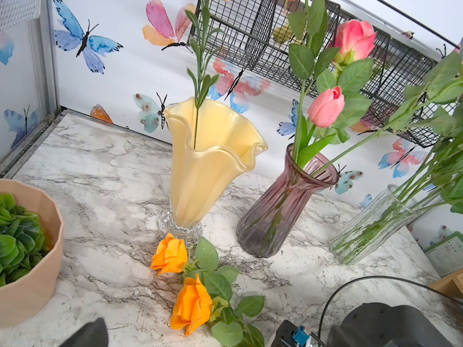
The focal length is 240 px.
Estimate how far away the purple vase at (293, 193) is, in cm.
43.2
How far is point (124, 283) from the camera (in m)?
0.372
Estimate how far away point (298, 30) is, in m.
0.354
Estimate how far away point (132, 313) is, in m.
0.349
